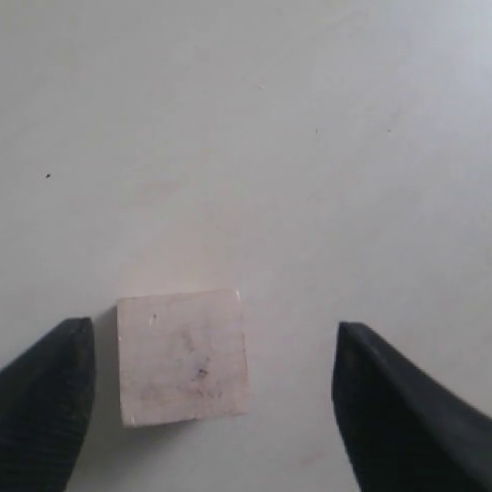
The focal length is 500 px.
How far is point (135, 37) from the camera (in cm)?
22.1
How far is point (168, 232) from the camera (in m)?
0.21
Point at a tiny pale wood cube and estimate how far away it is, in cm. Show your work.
Pixel: (181, 340)
Endpoints: (119, 363), (244, 352)
Size in the image = √((244 − 119)² + (363 − 352)²) = 125 px
Actual size ≈ 3.8 cm
Distance = focal length × actual size / size in the image = 500 × 3.8 / 125 = 15.2 cm
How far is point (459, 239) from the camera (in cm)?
22.8
